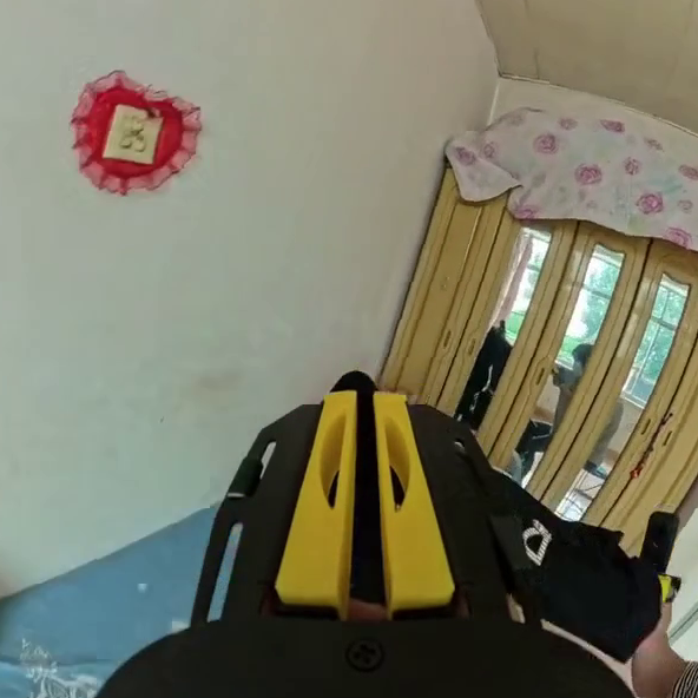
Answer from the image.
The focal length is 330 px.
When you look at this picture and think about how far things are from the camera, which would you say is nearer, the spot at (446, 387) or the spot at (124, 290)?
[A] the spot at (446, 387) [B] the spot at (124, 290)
B

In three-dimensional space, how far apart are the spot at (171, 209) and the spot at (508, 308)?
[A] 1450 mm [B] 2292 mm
A

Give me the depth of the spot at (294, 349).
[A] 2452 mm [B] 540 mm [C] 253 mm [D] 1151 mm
D

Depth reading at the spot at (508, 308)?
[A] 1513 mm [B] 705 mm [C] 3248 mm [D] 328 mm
A

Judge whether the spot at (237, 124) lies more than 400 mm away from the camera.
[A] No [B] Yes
B

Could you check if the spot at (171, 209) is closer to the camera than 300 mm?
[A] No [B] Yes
A

